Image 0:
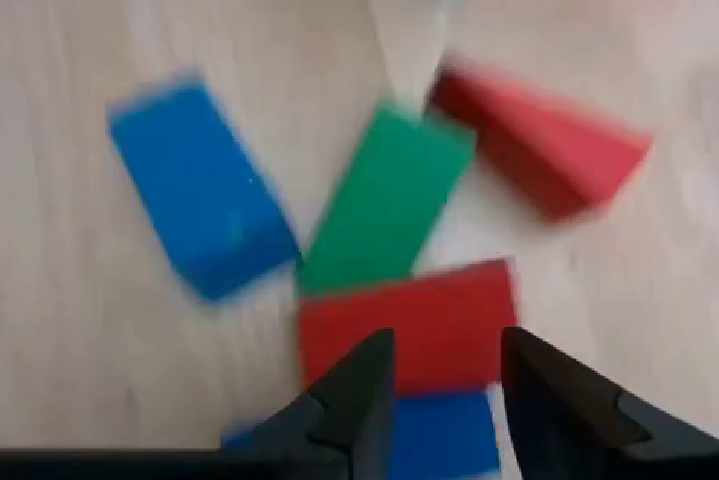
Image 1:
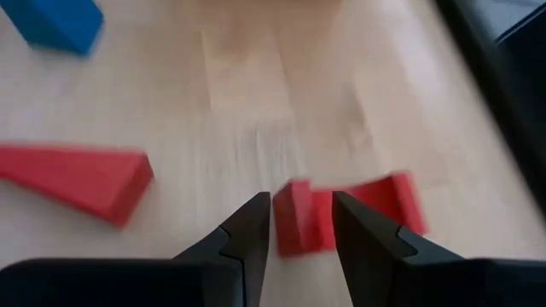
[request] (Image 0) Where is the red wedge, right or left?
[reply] Right.
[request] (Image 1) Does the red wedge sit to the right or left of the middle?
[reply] Left.
